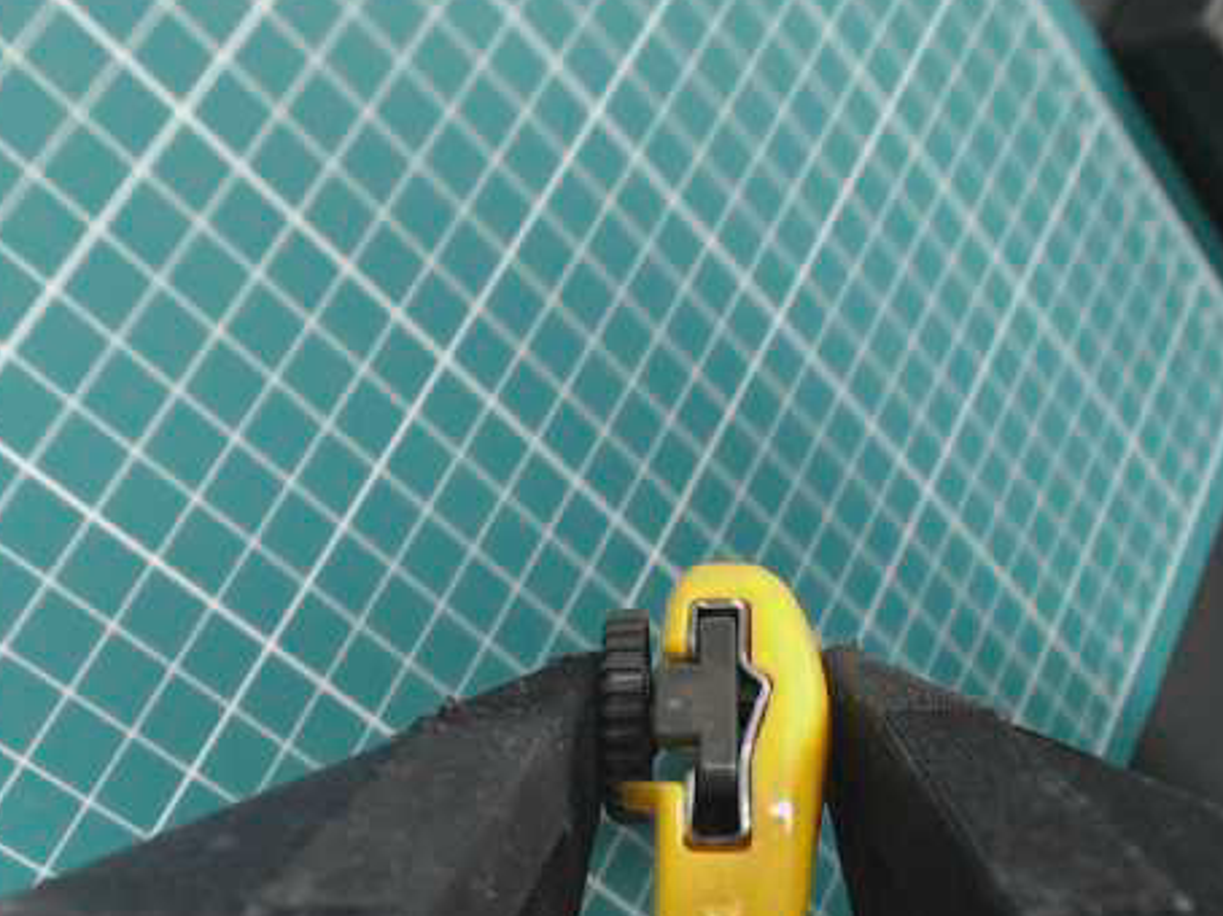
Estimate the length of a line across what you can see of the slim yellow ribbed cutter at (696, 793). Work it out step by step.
Real size ≈ 1.7 cm
Endpoints: (612, 793), (822, 793)
Size in pixels = 822 − 612 = 210 px
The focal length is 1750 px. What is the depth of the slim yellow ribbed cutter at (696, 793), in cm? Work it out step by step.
Depth = focal length × real size / size in pixels = 1750 × 1.7 / 210 = 14.2 cm
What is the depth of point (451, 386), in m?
0.227
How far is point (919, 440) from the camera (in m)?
0.287
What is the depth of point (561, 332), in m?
0.238
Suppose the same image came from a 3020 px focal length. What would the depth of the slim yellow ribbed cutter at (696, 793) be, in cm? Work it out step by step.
Depth = focal length × real size / size in pixels = 3020 × 1.7 / 210 = 24.4 cm
